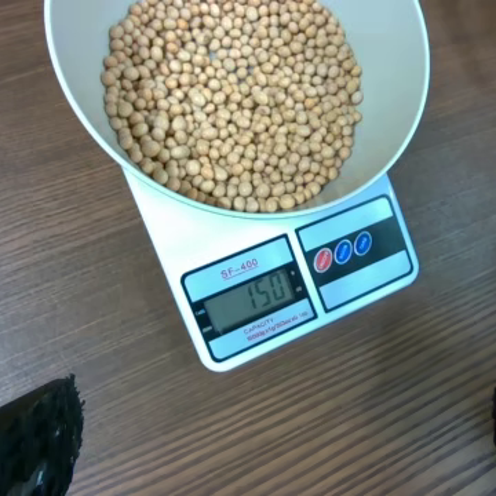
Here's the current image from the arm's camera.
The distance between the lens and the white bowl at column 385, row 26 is 237 mm.
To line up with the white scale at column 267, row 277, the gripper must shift left.
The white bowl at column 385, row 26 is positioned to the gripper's right.
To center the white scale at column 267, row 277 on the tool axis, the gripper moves 18 mm left and 61 mm down.
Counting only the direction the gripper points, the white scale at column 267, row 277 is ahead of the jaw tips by 162 mm.
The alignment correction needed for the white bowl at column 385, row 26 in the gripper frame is 46 mm right and 74 mm up.
